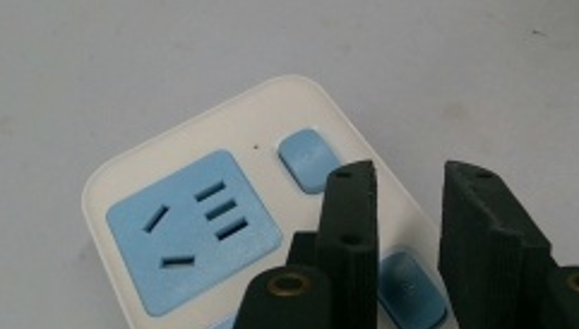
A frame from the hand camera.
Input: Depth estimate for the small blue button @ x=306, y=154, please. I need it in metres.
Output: Relative to the camera, the small blue button @ x=306, y=154 sits at a depth of 0.131m.
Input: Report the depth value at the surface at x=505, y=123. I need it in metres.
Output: In this image, the depth of the surface at x=505, y=123 is roughly 0.159m.
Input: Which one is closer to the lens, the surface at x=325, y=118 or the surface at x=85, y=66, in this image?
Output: From the camera's viewpoint, the closer of the surface at x=325, y=118 and the surface at x=85, y=66 is the surface at x=325, y=118.
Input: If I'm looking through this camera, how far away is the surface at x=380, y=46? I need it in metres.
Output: Judging by eye, the surface at x=380, y=46 is 0.186m from the camera.
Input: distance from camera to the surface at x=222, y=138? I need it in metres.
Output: The surface at x=222, y=138 is at a depth of 0.142m.
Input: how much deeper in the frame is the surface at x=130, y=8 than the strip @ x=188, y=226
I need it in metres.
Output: Along the optical axis, the surface at x=130, y=8 is offset behind the strip @ x=188, y=226 by 0.092m.
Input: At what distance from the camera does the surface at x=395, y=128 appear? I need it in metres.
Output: In camera coordinates, the surface at x=395, y=128 has a depth of 0.165m.
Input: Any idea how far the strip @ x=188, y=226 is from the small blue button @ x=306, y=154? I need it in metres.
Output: The strip @ x=188, y=226 and the small blue button @ x=306, y=154 sit about 0.033m from each other.
